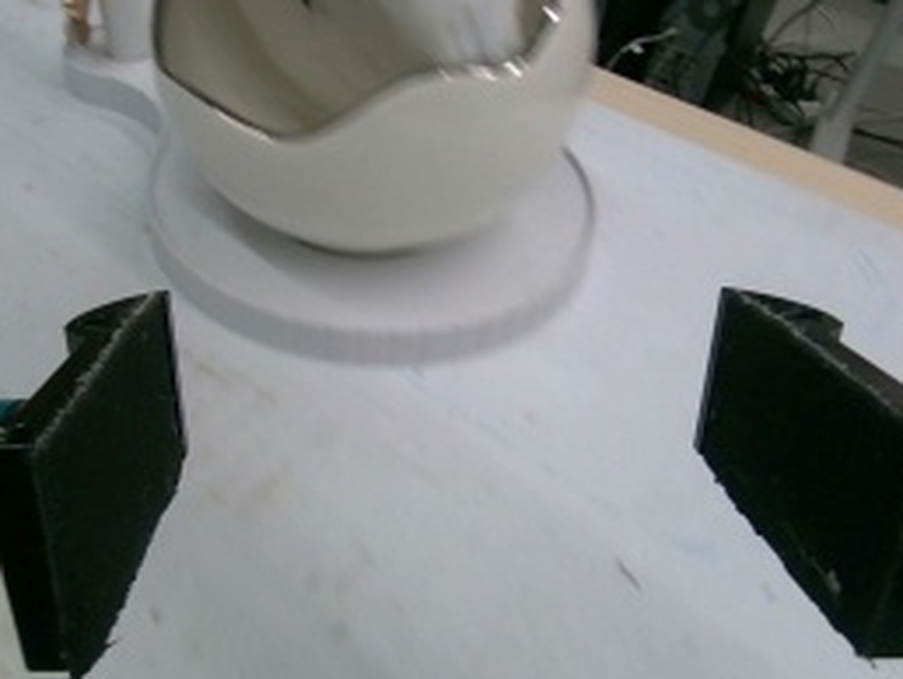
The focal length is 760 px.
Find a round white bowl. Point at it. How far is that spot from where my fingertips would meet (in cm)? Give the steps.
Where the fingertips would meet: pixel (440, 425), depth ~ 11.2 cm
Round white bowl: pixel (369, 145), depth ~ 19.7 cm
Ahead = object depth - fingertip depth = 19.7 - 11.2 = 8.5 cm
Right of the fingertips ~ -1.2 cm
Down from the fingertips ~ -6.7 cm
Straight-line distance = sqrt(ahead**2 + right**2 + down**2) = sqrt(8.5**2 + (-1.2)**2 + (-6.7)**2) = 10.9 cm
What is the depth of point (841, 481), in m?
0.082
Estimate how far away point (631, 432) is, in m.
0.231
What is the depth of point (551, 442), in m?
0.227
